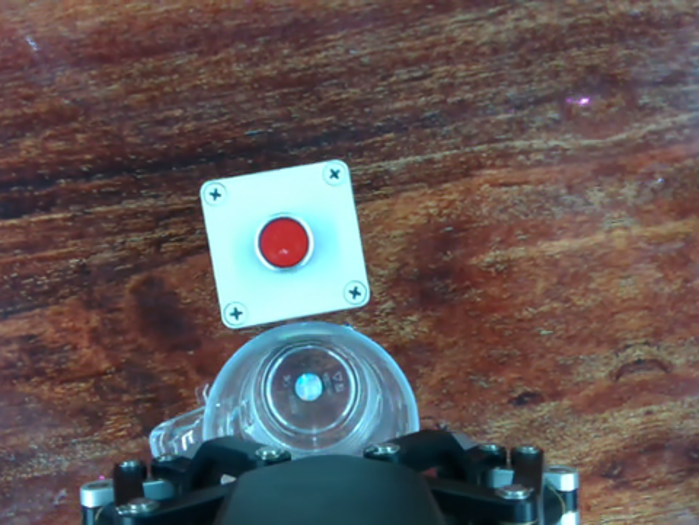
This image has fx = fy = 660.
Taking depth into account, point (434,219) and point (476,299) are 2 inches apart.
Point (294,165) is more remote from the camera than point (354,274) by 3 inches.
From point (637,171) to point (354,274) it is 8 inches.
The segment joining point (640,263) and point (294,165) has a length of 9 inches.
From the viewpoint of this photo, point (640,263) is 17 inches away.
